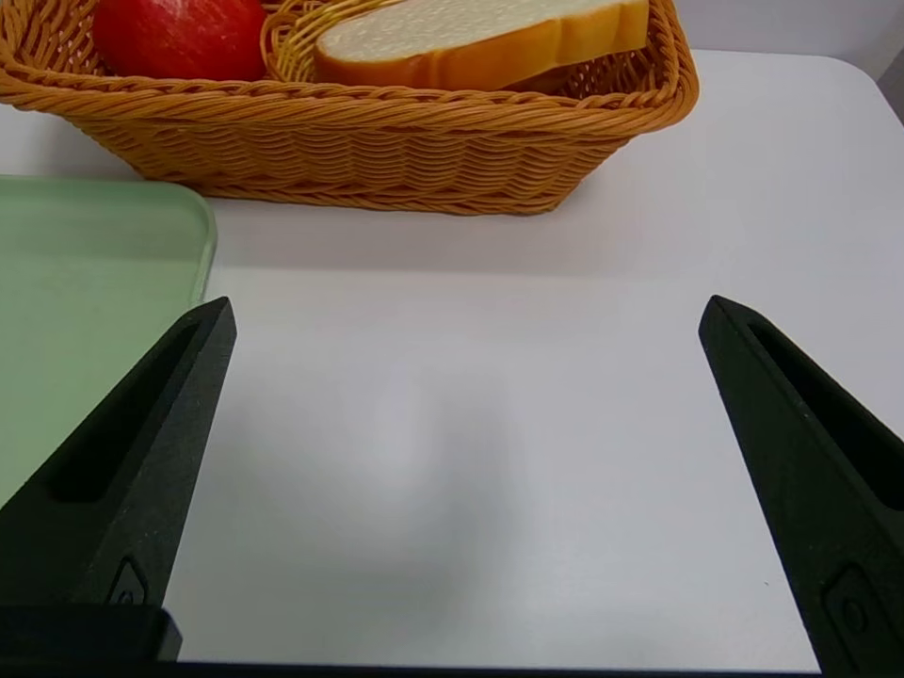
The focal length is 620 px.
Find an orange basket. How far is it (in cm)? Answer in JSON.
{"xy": [370, 152], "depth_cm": 27.7}
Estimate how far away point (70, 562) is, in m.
0.068
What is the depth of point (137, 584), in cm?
8.1
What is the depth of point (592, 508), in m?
0.241
